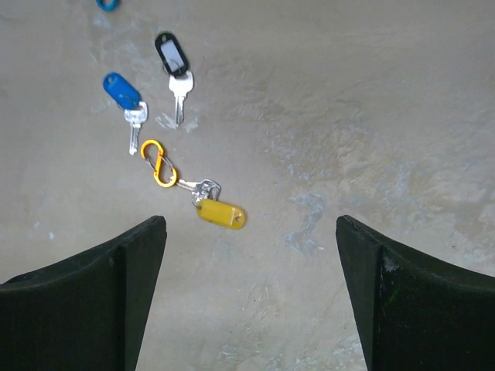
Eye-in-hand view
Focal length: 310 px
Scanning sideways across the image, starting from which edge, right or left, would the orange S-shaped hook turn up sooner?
Left
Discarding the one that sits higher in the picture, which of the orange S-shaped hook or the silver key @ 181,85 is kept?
The orange S-shaped hook
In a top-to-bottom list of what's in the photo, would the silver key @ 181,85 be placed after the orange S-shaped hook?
No
